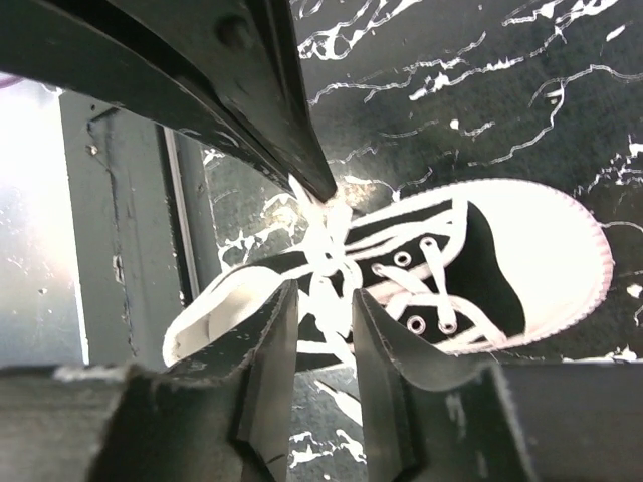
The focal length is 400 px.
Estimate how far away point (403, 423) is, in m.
0.05
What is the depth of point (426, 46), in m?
0.26
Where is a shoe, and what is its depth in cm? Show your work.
Location: (485, 265)
Edges: (226, 273), (610, 271)
Size in the image = √((610 − 226)² + (273 − 271)²) = 384 px
True size ≈ 19.7 cm
Distance from the camera = focal length × true size ÷ size in the image = 400 × 19.7 ÷ 384 = 20.5 cm
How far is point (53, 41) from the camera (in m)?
0.07
